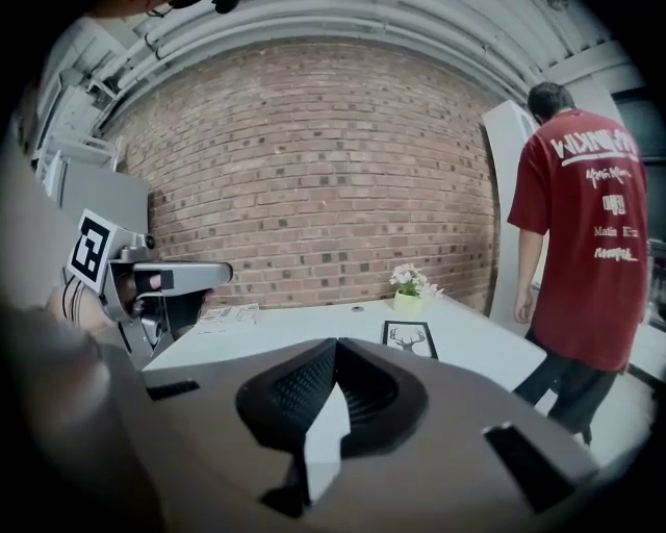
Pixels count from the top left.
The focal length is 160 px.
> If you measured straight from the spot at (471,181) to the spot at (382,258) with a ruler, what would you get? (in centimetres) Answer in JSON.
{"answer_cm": 78.7}
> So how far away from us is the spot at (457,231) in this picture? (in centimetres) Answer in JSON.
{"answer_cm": 77.4}
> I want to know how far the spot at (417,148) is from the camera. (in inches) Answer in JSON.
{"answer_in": 26.6}
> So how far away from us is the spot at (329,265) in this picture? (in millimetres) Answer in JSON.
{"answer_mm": 729}
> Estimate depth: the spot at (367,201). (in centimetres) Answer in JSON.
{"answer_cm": 69.9}
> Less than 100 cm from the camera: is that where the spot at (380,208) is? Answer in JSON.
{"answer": true}
